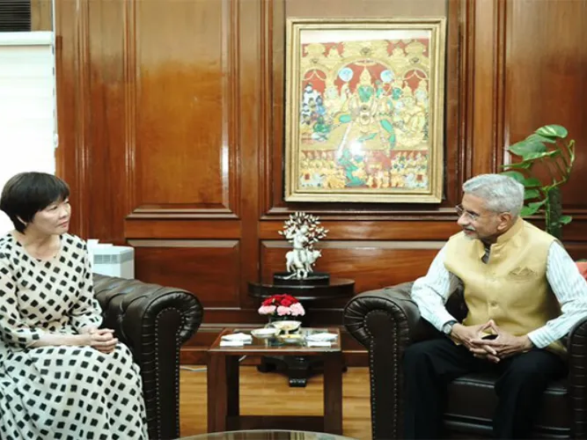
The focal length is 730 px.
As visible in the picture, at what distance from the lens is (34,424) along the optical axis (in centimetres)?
234

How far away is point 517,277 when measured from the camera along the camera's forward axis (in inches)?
106

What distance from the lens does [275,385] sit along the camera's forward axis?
4192 mm

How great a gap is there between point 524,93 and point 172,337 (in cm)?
295

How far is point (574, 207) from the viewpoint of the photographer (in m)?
4.68

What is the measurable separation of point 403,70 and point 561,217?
1344mm

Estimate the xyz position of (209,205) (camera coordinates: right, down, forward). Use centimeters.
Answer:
(-55, -10, 480)

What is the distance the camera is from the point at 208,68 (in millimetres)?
4751

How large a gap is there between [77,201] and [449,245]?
9.33ft

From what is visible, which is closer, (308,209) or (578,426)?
(578,426)

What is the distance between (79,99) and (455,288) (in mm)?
3002

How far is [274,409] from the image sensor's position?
3.68 meters

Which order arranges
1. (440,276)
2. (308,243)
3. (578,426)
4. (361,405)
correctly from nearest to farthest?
1. (578,426)
2. (440,276)
3. (361,405)
4. (308,243)

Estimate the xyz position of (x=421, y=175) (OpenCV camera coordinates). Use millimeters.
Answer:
(822, -286, 4686)

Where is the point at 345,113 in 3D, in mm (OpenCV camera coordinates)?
(336, -691, 4703)

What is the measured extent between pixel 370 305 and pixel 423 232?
6.65ft

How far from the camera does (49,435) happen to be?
7.64 feet

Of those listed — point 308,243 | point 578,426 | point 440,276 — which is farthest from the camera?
point 308,243

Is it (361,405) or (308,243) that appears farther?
(308,243)

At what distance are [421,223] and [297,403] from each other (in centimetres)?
154

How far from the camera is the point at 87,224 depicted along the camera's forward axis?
16.0 ft

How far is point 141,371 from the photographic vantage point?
9.02 ft

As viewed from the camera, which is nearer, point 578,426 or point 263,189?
point 578,426
